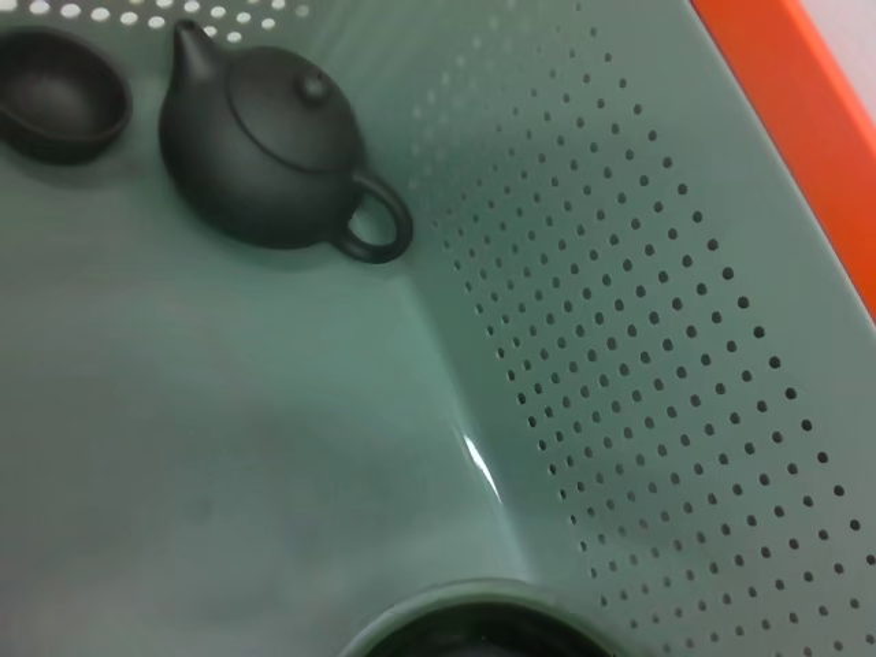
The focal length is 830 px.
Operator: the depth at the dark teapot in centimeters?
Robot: approx. 29.3 centimeters
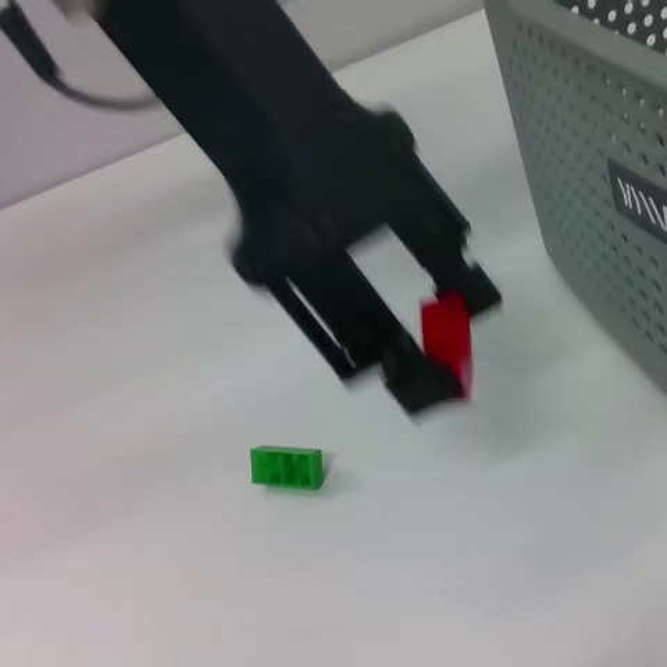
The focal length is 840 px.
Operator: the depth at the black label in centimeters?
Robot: approx. 27.6 centimeters
